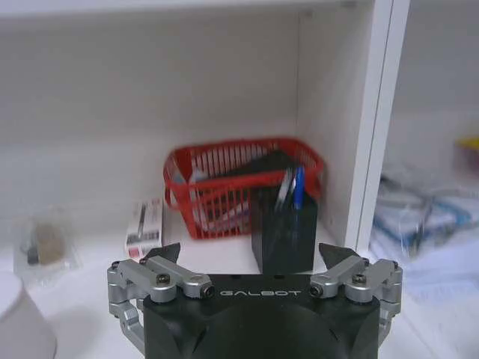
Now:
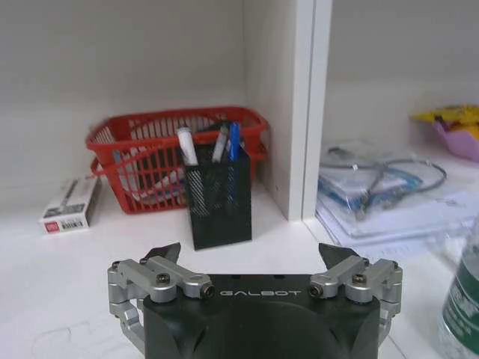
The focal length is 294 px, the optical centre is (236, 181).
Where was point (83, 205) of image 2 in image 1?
[158, 233]
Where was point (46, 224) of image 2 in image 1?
[129, 251]
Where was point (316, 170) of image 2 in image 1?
[372, 210]
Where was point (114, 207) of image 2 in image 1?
[181, 233]
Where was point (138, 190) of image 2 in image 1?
[207, 221]
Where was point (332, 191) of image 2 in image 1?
[386, 228]
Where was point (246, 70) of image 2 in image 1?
[299, 104]
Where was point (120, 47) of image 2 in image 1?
[186, 86]
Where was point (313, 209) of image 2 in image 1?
[367, 241]
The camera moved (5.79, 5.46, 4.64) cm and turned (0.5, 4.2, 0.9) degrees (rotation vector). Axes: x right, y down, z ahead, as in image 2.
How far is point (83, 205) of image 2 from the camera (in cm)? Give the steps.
In image 1: (158, 233)
Lens distortion: small
With the camera's turn undone = (158, 233) rotated by (-0.5, -4.2, -0.9) degrees = (135, 238)
Parallax in x = 135 - 83 = 52 px
Pixels from centre = 135 - 236 = -101 px
Depth = (focal length × move right - pixels from centre × move ahead) / parallax = (294 × 5.79 - (-101) × 4.64) / 52 = (1702.26 - (-468.64)) / 52 = 2170.9 / 52 = 41.7 cm
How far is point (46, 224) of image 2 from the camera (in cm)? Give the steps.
In image 1: (129, 251)
Lens distortion: small
With the camera's turn undone = (129, 251) rotated by (-0.5, -4.2, -0.9) degrees = (105, 258)
Parallax in x = 105 - 46 = 59 px
Pixels from centre = 105 - 236 = -131 px
Depth = (focal length × move right - pixels from centre × move ahead) / parallax = (294 × 5.79 - (-131) × 4.64) / 59 = (1702.26 - (-607.84)) / 59 = 2310.1 / 59 = 39.2 cm
